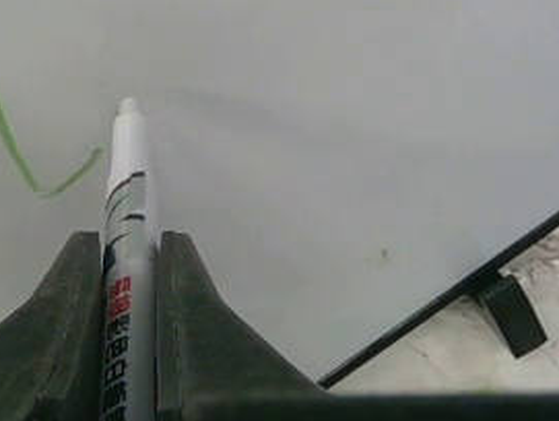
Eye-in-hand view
So how far is the spot at pixel (359,71) from the spot at pixel (242,147)?
1) 38 mm 2) 24 mm 3) 9 mm 4) 15 mm
1
what depth is the spot at pixel (93,256) at
1) 221 mm 2) 45 mm 3) 76 mm 4) 130 mm
4
i need the depth for the spot at pixel (242,147)
1) 224 mm 2) 118 mm
1
What depth does the camera see the spot at pixel (308,143) at?
1) 477 mm 2) 232 mm
2
does the camera sit more than 100 mm from the spot at pixel (531,83)
1) Yes 2) No
1
I'd like the distance from the camera to the spot at pixel (417,170).
1) 725 mm 2) 253 mm 3) 428 mm
2
